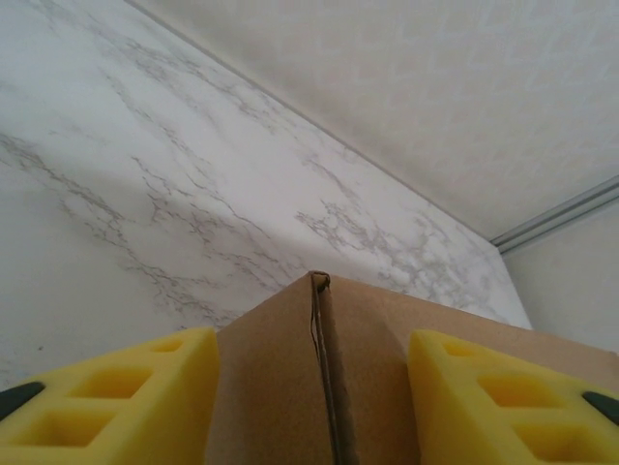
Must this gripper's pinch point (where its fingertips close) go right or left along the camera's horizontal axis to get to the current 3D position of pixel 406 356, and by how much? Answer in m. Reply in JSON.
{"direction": "right", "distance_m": 0.026}

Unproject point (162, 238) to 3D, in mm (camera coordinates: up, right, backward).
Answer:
(-5, -98, -253)

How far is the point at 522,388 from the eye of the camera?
0.068 meters

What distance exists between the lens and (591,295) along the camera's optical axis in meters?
0.677

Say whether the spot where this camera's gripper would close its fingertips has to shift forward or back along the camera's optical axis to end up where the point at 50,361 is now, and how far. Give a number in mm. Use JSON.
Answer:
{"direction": "forward", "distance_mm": 83}

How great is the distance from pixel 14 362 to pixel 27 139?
0.132 m

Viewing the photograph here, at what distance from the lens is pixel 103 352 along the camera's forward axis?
0.641 ft

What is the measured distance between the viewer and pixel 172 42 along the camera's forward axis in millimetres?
373

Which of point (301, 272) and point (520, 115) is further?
point (520, 115)

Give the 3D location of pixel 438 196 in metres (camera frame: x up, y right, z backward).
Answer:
(0.063, 0.238, -0.689)

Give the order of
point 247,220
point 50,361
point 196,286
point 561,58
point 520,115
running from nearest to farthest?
point 50,361 < point 196,286 < point 247,220 < point 561,58 < point 520,115

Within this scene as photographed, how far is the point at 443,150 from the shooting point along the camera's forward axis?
1.968 ft

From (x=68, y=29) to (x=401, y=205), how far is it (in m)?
0.433

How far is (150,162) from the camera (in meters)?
0.279

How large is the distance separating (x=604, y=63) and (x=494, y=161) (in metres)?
0.187

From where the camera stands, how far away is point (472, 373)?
0.231 ft

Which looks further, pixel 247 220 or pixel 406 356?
pixel 247 220

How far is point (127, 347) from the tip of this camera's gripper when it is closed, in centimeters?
15.4

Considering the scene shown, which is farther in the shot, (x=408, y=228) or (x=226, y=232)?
(x=408, y=228)

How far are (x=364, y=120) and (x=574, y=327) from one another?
0.540 metres

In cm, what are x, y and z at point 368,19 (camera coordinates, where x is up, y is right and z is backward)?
(23.6, 6.8, -42.1)

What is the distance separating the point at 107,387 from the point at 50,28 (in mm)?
314

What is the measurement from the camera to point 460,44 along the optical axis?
1.483ft

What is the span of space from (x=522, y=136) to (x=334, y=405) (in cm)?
62.8

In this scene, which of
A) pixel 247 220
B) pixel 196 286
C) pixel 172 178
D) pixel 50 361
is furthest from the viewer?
pixel 247 220

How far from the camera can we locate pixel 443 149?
59.8 cm

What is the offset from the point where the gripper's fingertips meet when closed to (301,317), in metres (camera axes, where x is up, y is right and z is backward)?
(0.007, -0.003, -0.007)
